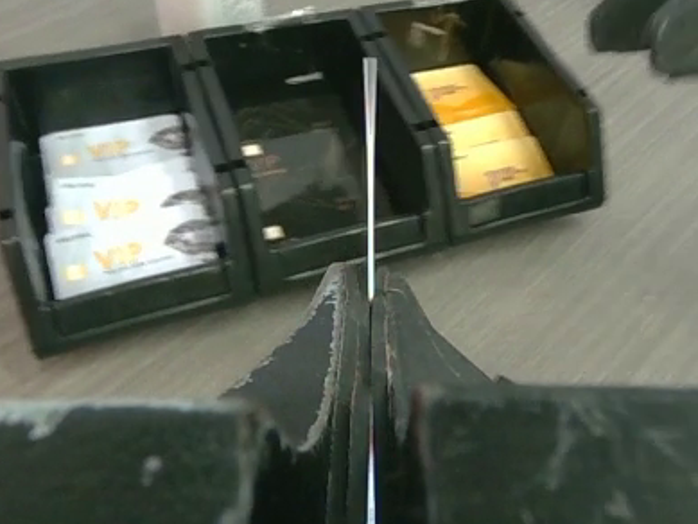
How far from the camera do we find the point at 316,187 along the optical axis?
0.472 meters

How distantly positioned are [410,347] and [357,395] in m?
0.017

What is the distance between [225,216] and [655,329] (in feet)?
0.906

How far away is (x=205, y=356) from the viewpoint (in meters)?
0.412

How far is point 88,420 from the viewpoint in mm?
35

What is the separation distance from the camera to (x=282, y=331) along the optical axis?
16.70 inches

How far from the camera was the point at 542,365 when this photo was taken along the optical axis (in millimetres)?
421

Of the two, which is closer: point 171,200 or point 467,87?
point 171,200

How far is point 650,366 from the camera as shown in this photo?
42.6cm

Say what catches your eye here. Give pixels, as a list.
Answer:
- card (368, 173)

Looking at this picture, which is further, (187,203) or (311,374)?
(187,203)

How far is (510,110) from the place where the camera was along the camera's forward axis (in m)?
0.520

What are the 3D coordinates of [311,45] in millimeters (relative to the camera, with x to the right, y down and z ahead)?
(-27, -152, 488)

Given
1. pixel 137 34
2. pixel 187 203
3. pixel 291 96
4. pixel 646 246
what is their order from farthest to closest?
pixel 137 34 > pixel 291 96 > pixel 646 246 > pixel 187 203

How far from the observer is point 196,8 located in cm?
46.3

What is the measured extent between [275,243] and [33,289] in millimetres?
126

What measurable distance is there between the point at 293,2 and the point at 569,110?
0.279 metres

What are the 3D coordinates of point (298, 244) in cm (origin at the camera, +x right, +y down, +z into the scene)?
(-2.8, -1.0, 40.4)
